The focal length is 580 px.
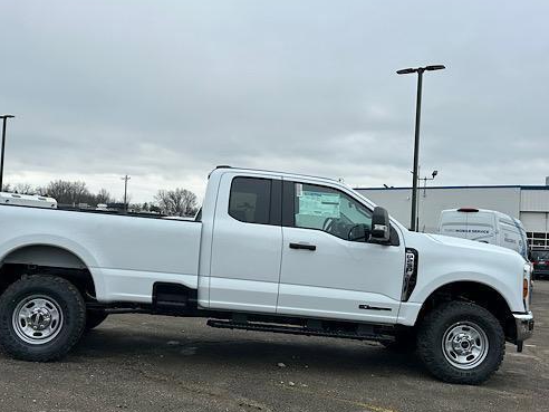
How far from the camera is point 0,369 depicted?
5752 millimetres

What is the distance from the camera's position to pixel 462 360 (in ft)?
21.0

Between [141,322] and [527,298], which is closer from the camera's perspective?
[527,298]

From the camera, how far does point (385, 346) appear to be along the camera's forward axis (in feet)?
26.9

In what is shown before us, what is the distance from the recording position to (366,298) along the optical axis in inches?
247

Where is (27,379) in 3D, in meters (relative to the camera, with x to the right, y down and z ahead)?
(-2.39, 1.67, 5.47)

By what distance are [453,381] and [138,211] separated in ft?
13.4

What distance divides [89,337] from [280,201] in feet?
10.8

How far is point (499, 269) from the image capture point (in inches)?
255

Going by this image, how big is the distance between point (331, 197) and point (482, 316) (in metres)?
2.06

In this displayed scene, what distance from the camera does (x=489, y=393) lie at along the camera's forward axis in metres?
6.08

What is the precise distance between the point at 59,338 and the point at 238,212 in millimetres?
2355

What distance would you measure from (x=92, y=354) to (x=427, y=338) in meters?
3.81

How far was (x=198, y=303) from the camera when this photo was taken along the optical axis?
245 inches

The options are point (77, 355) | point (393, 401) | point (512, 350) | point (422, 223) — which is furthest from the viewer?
point (422, 223)

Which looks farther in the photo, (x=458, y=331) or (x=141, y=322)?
(x=141, y=322)

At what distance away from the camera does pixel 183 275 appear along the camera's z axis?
6205mm

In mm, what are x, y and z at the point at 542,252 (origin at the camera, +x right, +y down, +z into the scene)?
(13371, 2354, 29632)

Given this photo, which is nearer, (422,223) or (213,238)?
(213,238)

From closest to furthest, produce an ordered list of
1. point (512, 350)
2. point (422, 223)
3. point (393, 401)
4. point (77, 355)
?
point (393, 401)
point (77, 355)
point (512, 350)
point (422, 223)

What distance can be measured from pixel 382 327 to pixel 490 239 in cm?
1346

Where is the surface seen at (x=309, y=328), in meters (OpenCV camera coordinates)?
(0.39, 1.35, 6.39)

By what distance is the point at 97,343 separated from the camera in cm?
729
